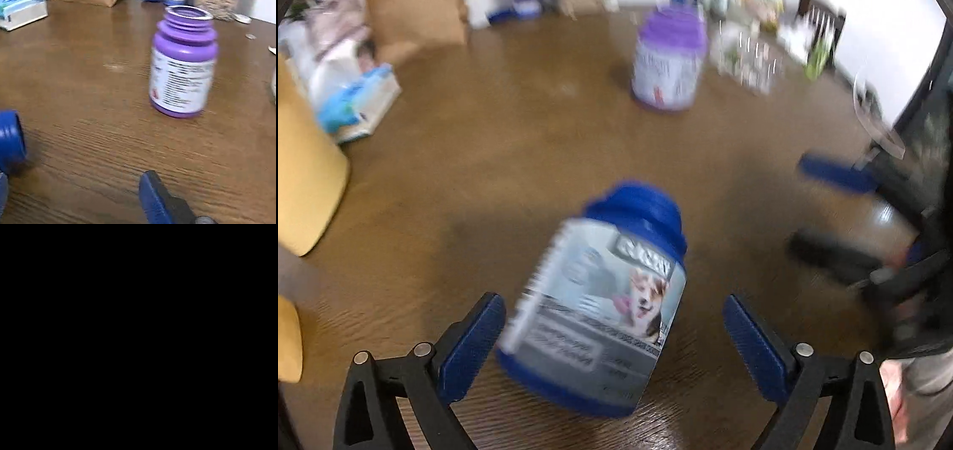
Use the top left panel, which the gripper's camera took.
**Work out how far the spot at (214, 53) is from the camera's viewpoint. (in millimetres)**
The camera is 215 mm from the spot at (214, 53).

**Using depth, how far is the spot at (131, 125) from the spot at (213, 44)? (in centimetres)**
I get 10.9 cm.

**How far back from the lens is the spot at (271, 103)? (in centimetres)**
28.1 cm.

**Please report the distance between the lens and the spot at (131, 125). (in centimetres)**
The camera is 23.8 cm from the spot at (131, 125).

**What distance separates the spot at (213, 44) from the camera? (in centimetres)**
The spot at (213, 44) sits about 21.6 cm away.

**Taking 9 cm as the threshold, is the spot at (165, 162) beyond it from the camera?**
Yes.

